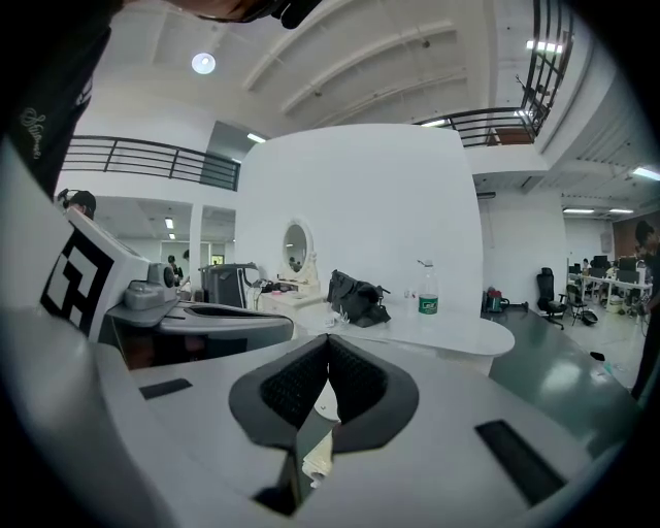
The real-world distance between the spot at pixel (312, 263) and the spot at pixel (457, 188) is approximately 144.9 centimetres.
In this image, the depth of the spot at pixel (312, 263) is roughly 166.1 centimetres.
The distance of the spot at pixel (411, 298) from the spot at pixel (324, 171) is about 150.6 centimetres.
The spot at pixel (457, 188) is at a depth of 85.4 centimetres.
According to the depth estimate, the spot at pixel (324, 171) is 157.7 centimetres from the camera.
